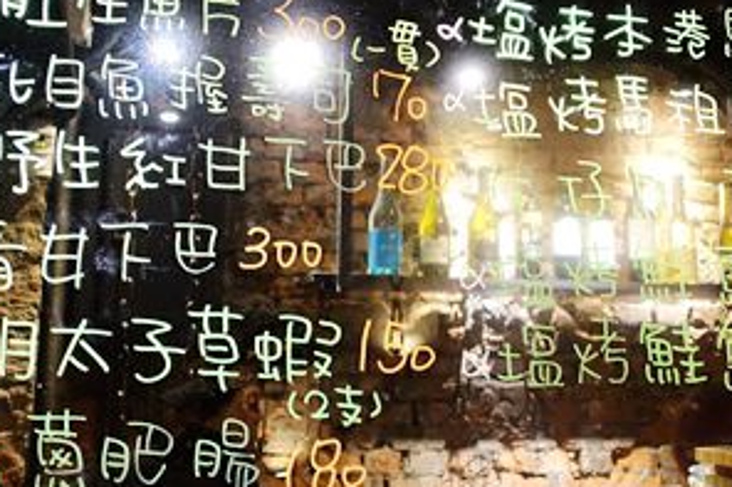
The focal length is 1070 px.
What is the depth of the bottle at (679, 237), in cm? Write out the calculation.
Edge pixels: (681, 176), (680, 286)
Actual size ≈ 31.6 cm
Size in the image = √((681 − 680)² + (286 − 176)²) = 110 px
Distance = focal length × actual size ÷ size in the image = 1070 × 31.6 ÷ 110 = 307.4 cm
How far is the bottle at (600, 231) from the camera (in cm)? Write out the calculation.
Edge pixels: (603, 202), (611, 271)
Actual size ≈ 19.9 cm
Size in the image = √((611 − 603)² + (271 − 202)²) = 69 px
Distance = focal length × actual size ÷ size in the image = 1070 × 19.9 ÷ 69 = 308.6 cm
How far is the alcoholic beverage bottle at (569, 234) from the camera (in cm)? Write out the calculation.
Edge pixels: (567, 182), (567, 273)
Actual size ≈ 25.7 cm
Size in the image = 273 − 182 = 91 px
Distance = focal length × actual size ÷ size in the image = 1070 × 25.7 ÷ 91 = 302.2 cm
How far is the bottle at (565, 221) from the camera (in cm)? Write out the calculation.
Edge pixels: (567, 180), (567, 273)
Actual size ≈ 26.4 cm
Size in the image = 273 − 180 = 93 px
Distance = focal length × actual size ÷ size in the image = 1070 × 26.4 ÷ 93 = 303.7 cm
